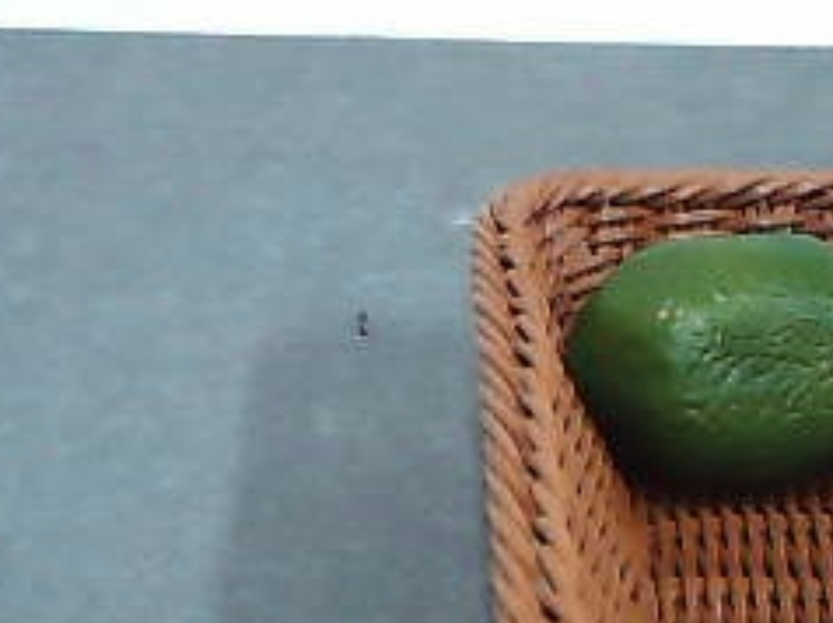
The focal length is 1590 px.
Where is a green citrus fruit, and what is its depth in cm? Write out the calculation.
Pixel: (736, 362)
Edge pixels: (736, 237), (749, 485)
Span in the image = sqrt((749 - 736)^2 + (485 - 237)^2) = 248 px
Actual span ≈ 5.6 cm
Distance = focal length * actual span / span in the image = 1590 * 5.6 / 248 = 35.9 cm
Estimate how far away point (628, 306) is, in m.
0.351
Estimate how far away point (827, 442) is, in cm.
35.5
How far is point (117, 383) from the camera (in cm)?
43.7
